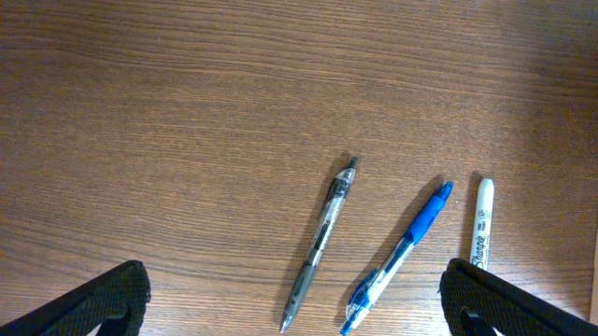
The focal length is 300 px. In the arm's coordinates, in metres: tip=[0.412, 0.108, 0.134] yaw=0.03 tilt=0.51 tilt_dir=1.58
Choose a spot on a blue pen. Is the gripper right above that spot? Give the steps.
Blue pen: pixel (368, 292)
Going straight down, the gripper lands at: (294, 221)
Gap right in the picture ≈ 0.056 m
Gap up in the picture ≈ -0.053 m
Picture right, in the arm's axes = (cos(yaw), sin(yaw)) = (cos(0.03), sin(0.03)) = (1.000, 0.030)
Picture up, in the arm's axes = (-sin(yaw), cos(yaw)) = (-0.030, 1.000)
Move = gap right · picture right + gap up · picture up = 0.056 · (1.000, 0.030) + (-0.053) · (-0.030, 1.000) = (0.058, -0.051) m
New position = tip + move = (0.412, 0.108) + (0.058, -0.051) = (0.470, 0.057) m
Distance to move = √(0.058² + (-0.051)²) = 0.077 m
Lined up (within 0.02 m)? 0.077 ≥ 0.02, so no
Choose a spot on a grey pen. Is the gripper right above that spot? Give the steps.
Grey pen: pixel (343, 180)
Going straight down, the gripper lands at: (294, 221)
Gap right in the picture ≈ 0.036 m
Gap up in the picture ≈ 0.033 m
Picture right, in the arm's axes = (cos(yaw), sin(yaw)) = (cos(0.03), sin(0.03)) = (1.000, 0.030)
Picture up, in the arm's axes = (-sin(yaw), cos(yaw)) = (-0.030, 1.000)
Move = gap right · picture right + gap up · picture up = 0.036 · (1.000, 0.030) + 0.033 · (-0.030, 1.000) = (0.035, 0.034) m
New position = tip + move = (0.412, 0.108) + (0.035, 0.034) = (0.447, 0.142) m
Distance to move = √(0.035² + 0.034²) = 0.049 m
Lined up (within 0.02 m)? 0.049 ≥ 0.02, so no
